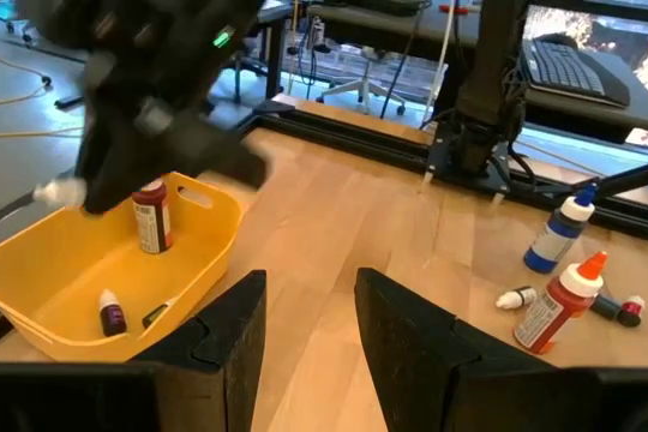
Align with the small vial near (520,298): left or right? Answer: right
Quick sanity check: is the yellow bin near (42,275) closer than 50 centimeters to the end effector tips? Yes or no? Answer: yes
find the forward offset of the small vial near (520,298) from the fingertips along the gripper's pointing direction
Answer in cm. Answer: roughly 26.3 centimeters
Is the red bottle near (568,298) less than 50 centimeters from the gripper's fingertips? Yes or no? Answer: yes
In the wrist camera's image, what's the vertical gap between the small vial near (520,298) and the gripper's pointing direction (cm)? Answer: 16.5 centimeters down
